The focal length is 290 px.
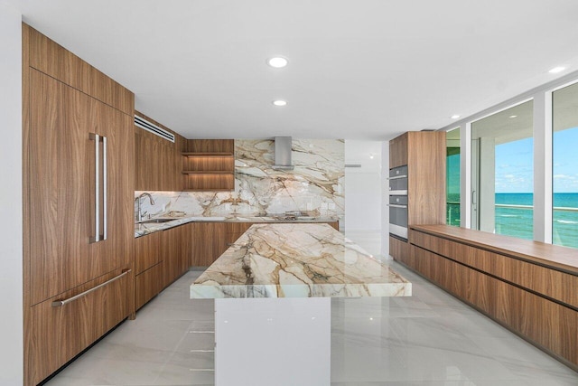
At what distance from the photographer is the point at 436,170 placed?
15.6 feet

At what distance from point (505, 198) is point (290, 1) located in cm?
450

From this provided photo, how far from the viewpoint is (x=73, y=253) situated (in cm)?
211

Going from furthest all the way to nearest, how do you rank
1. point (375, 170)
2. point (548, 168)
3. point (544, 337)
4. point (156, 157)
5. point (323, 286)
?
point (375, 170)
point (156, 157)
point (548, 168)
point (544, 337)
point (323, 286)

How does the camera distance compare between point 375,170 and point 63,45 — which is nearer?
point 63,45

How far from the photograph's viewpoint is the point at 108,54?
2.15 metres

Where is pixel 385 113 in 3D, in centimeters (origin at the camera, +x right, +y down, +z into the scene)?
(123, -102, 377)

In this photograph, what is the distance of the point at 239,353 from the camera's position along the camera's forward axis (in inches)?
51.9

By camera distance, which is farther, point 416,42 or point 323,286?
point 416,42

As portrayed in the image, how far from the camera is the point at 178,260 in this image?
4301 millimetres

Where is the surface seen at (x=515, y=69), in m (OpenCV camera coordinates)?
(1.87, -1.02, 2.43)

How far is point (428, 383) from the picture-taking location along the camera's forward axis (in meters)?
1.95

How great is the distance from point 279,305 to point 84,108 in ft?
6.90

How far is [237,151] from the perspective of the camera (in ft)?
18.3

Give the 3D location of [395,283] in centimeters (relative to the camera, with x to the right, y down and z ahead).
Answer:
(43, 37, 119)

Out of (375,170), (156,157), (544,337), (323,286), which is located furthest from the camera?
(375,170)

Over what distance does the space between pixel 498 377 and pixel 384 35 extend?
7.97 feet

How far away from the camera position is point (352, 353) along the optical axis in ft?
7.58

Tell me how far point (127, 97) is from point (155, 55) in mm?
922

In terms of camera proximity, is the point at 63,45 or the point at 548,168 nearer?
the point at 63,45

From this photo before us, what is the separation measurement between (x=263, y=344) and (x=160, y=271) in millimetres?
2760

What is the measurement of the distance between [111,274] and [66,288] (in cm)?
52

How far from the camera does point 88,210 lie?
228 cm
